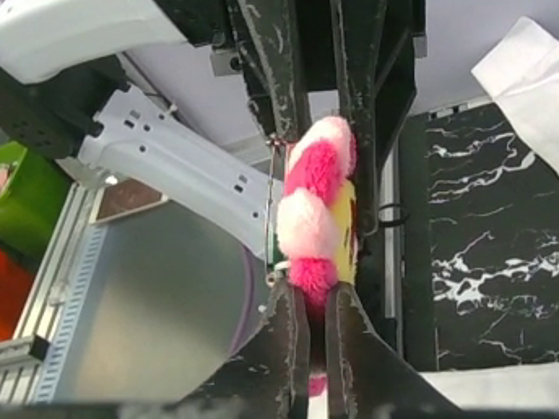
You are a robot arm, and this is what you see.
**How much farther away does the spot at (249, 280) sit than the spot at (385, 122)? Roughly is fine. Write numbers in words.**
Fifty-six centimetres.

**depth check: the spot at (442, 322) vs the spot at (290, 390), which is farther**
The spot at (442, 322).

**What's the distance to the spot at (558, 7) from the camera position? Roughly is fine. Write numbers in words.**
Seventy-one centimetres.

**The spot at (33, 223) or the spot at (420, 307), farther from camera?**
The spot at (33, 223).

**how far away is the spot at (385, 122) from the spot at (442, 322)
Roughly is fine. Write numbers in words.**
Forty-four centimetres.

